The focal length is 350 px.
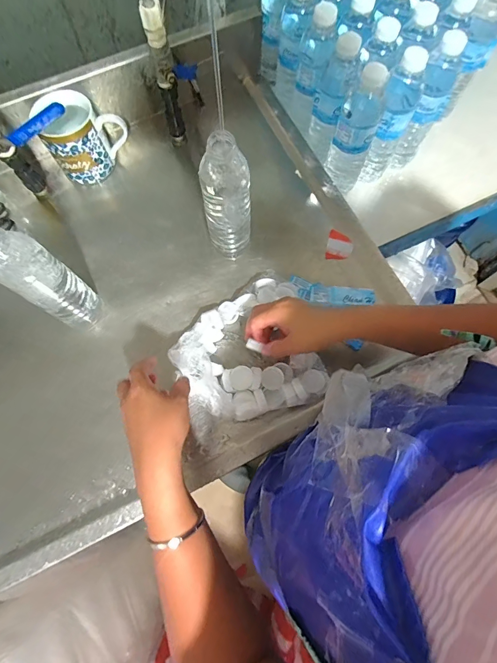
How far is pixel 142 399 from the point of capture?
0.362 meters

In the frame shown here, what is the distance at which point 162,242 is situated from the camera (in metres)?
0.571

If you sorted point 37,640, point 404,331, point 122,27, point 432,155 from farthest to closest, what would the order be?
1. point 432,155
2. point 122,27
3. point 37,640
4. point 404,331

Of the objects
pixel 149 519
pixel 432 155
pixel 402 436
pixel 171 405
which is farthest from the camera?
pixel 432 155

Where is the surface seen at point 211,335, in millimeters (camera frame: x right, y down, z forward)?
(-53, 6, 506)

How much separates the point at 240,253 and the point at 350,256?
17.2 centimetres

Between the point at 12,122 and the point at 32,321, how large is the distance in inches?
11.97

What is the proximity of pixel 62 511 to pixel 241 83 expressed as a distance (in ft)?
2.452

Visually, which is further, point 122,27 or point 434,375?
point 122,27

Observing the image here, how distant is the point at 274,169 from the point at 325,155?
8.9cm

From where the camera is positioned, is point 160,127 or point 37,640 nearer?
point 37,640

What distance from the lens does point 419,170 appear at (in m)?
0.648

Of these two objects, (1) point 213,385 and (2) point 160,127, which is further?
(2) point 160,127

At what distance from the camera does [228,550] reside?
1.149 m

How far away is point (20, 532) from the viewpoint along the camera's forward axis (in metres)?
0.452

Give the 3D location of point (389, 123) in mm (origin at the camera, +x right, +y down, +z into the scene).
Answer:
(205, -303, 516)

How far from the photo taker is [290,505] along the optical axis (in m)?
0.280

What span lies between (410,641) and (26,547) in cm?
47.2

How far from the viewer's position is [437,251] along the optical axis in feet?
3.157

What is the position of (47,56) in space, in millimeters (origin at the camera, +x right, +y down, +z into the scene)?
(-323, -442, 571)

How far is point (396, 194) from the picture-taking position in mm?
628

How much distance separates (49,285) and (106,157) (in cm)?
26.3

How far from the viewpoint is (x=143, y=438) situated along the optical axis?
0.342 m
